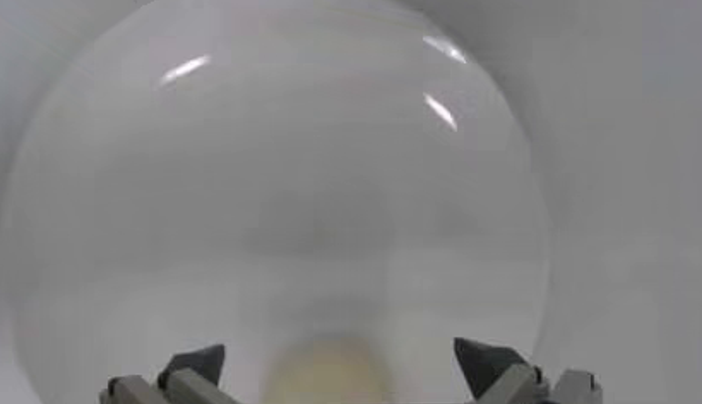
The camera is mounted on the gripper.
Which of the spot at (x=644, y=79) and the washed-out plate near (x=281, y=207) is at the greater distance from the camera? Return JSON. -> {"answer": "spot at (x=644, y=79)"}
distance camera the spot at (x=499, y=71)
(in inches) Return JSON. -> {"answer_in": 14.9}
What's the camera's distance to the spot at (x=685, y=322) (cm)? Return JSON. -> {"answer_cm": 40.5}
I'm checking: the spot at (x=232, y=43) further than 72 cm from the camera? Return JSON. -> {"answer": false}
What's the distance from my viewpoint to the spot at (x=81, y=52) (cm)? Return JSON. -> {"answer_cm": 31.9}
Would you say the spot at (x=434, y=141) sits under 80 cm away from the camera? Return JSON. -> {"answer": true}
